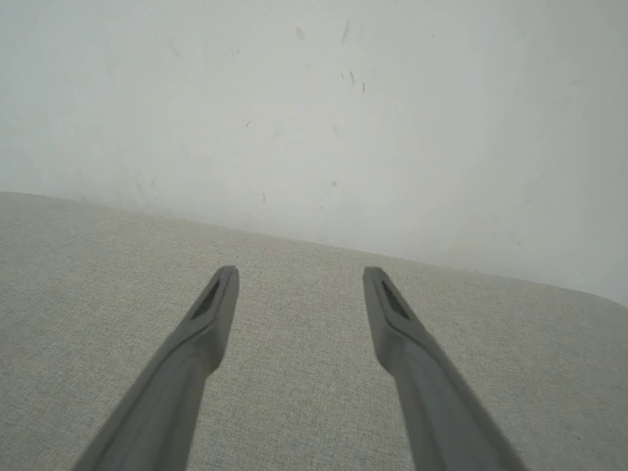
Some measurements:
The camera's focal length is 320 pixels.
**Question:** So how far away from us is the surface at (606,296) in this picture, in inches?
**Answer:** Roughly 21.2 in.

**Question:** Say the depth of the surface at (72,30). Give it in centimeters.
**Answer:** The depth is 53.6 cm.

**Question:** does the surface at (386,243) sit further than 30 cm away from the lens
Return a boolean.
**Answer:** true

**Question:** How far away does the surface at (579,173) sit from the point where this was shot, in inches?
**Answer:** About 18.4 in from the camera.

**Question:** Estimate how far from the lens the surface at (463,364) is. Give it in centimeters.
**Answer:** It's about 27.8 cm away.

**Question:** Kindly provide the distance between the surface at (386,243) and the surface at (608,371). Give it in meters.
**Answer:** It comes to 0.354 m.

